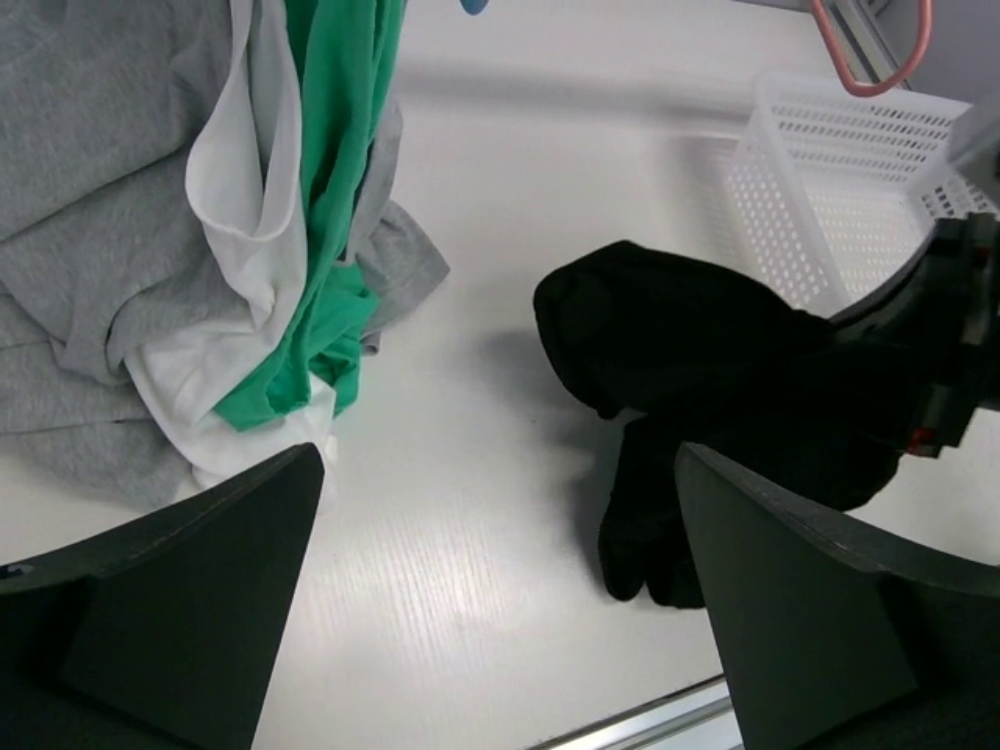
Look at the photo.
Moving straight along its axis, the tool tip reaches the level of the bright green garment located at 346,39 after 118 millimetres.
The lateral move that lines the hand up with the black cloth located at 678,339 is 101 millimetres right.
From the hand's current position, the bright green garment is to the left.
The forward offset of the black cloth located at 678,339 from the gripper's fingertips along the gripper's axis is 159 millimetres.
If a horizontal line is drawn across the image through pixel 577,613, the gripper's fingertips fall above it.
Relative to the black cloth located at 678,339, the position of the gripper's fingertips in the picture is lower.
